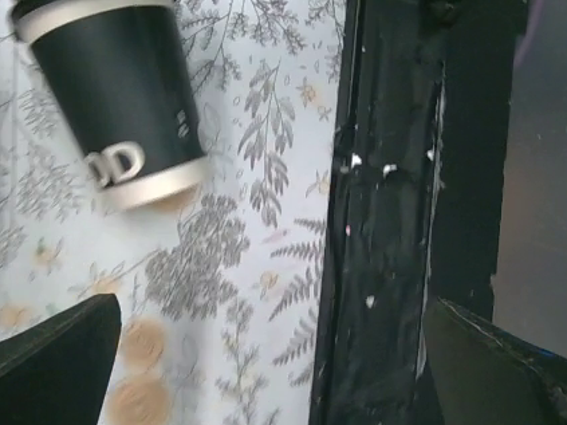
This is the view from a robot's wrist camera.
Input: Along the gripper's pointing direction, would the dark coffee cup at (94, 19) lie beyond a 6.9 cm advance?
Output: Yes.
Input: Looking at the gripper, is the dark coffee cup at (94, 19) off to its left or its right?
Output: Left.
